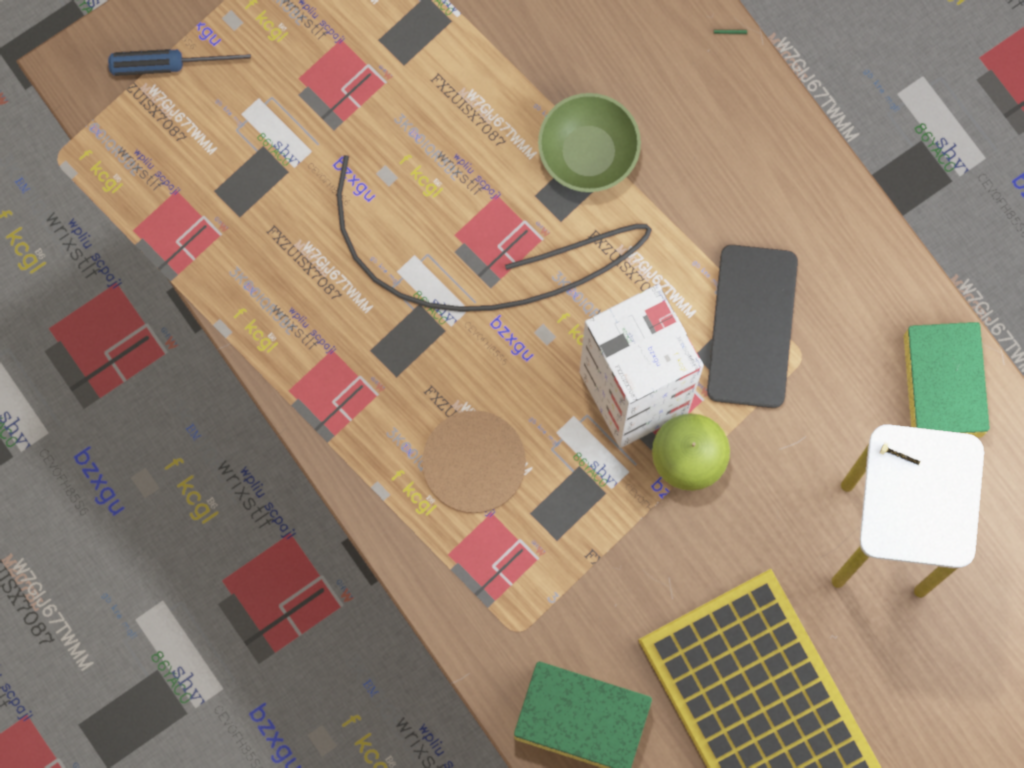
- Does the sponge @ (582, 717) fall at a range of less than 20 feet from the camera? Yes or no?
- Yes.
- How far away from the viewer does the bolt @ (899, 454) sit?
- 7.2 feet.
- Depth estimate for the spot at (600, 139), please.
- 8.2 feet.
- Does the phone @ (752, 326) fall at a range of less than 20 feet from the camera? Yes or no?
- Yes.
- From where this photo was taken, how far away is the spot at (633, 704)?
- 7.8 feet.
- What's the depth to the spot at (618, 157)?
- 8.2 feet.
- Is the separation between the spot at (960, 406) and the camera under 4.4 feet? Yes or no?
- No.
